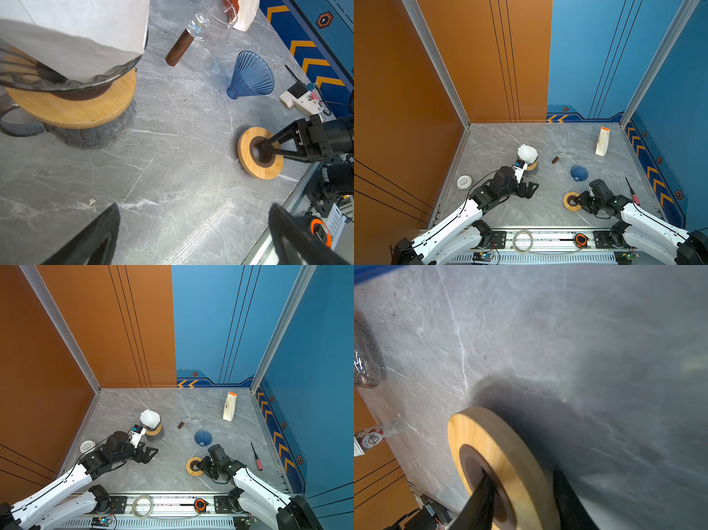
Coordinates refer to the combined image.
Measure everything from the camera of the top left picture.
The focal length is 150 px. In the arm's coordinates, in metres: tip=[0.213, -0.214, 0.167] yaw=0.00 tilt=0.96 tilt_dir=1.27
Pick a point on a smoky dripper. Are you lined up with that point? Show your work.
Smoky dripper: at (28, 69)
Going straight down, the gripper lands at: (151, 206)
Offset right in the picture ~ -0.099 m
Offset up in the picture ~ 0.069 m
Picture right, in the arm's axes = (cos(yaw), sin(yaw)) = (cos(0.00), sin(0.00)) = (1.000, 0.000)
Picture up, in the arm's axes = (-sin(yaw), cos(yaw)) = (0.000, 1.000)
Move = offset right * picture right + offset up * picture up = -0.099 * (1.000, 0.000) + 0.069 * (0.000, 1.000) = (-0.099, 0.069) m
Target = tip + move = (0.213, -0.214) + (-0.099, 0.069) = (0.114, -0.145) m
Distance to move = sqrt((-0.099)**2 + 0.069**2) = 0.121 m
Lined up (within 0.02 m)? 0.121 >= 0.02, so no
